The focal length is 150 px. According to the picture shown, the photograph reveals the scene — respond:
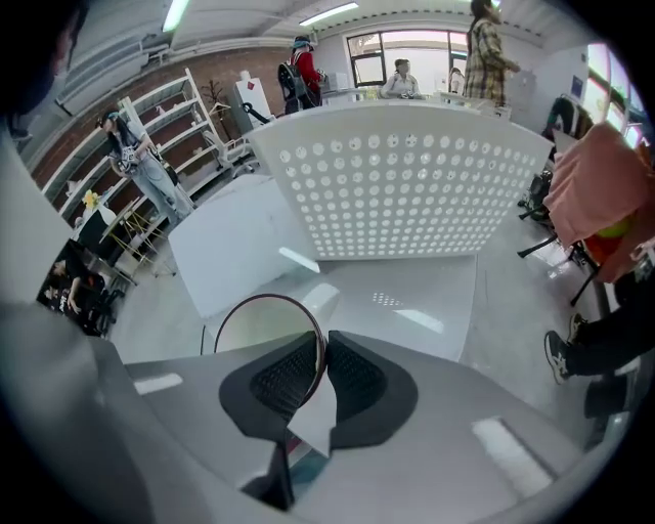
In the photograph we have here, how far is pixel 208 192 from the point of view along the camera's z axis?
7.005ft

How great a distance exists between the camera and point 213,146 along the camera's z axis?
200.8 centimetres

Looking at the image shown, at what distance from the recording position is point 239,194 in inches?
23.07

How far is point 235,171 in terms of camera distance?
2.175 meters

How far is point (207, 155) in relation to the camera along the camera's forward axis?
2.300 meters

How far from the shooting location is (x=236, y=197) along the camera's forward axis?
58.4cm

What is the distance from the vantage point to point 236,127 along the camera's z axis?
7.911ft
